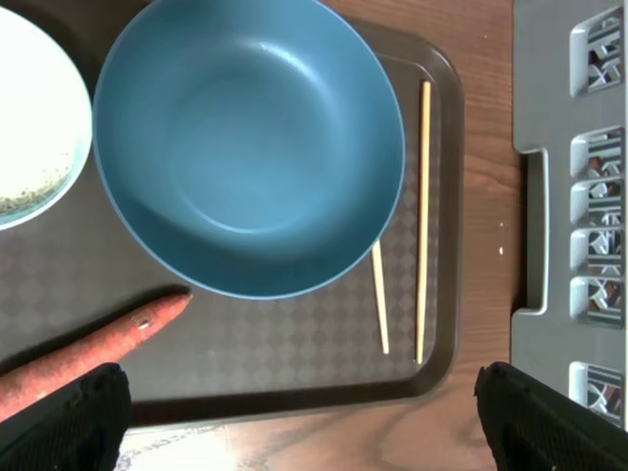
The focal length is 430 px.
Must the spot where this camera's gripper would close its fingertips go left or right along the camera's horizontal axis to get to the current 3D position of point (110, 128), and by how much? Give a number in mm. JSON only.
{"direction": "left", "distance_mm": 114}

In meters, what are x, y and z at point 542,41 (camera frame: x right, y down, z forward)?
(0.207, -0.176, 0.389)

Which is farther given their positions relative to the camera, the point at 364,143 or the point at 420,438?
the point at 420,438

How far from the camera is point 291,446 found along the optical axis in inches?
12.55

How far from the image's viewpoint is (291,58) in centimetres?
31.1

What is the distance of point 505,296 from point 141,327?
32.1cm

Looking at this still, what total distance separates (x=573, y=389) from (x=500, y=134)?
0.760 ft

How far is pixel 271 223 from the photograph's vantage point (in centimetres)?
31.3

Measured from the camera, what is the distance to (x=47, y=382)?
0.761 ft

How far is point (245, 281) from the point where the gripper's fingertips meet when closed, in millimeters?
186

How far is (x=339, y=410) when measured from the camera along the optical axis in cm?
32.5

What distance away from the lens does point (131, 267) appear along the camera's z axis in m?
0.274

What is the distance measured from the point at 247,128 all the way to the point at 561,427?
0.275 m

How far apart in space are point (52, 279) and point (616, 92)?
16.61 inches

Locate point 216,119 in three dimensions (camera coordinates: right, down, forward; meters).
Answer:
(-0.069, -0.082, 0.298)

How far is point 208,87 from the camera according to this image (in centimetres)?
29.5

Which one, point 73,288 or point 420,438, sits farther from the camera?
point 420,438

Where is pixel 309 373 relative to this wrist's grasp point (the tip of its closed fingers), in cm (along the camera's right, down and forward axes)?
(0.0, 7.1, 22.8)

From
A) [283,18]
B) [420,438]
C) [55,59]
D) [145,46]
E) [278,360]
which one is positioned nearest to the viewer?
[55,59]

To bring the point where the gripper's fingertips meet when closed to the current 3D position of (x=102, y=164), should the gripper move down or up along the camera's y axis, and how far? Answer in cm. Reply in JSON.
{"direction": "up", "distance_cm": 7.3}

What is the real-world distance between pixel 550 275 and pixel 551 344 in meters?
0.059

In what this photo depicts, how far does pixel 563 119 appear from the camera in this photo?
366mm

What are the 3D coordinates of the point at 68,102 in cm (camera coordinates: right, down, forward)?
(-14.4, -7.8, 24.3)

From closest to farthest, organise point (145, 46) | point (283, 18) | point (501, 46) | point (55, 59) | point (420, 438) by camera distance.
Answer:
point (55, 59)
point (145, 46)
point (283, 18)
point (420, 438)
point (501, 46)

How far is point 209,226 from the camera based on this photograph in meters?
0.295

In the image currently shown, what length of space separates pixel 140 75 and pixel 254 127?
0.275 feet

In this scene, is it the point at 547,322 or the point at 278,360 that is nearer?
the point at 278,360
